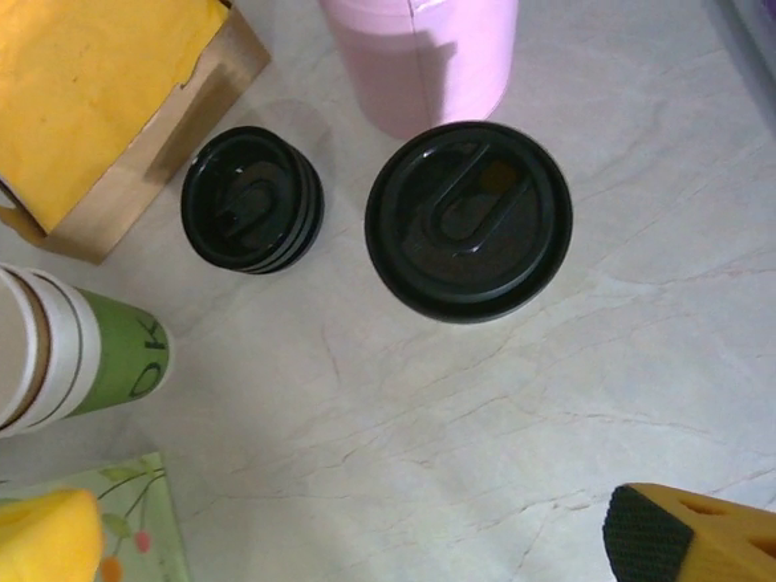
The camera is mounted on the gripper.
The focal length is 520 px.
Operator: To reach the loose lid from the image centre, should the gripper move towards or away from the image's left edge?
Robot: Towards.
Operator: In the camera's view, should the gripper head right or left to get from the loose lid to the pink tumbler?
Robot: Right.
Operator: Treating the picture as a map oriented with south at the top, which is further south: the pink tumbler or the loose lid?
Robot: The pink tumbler.
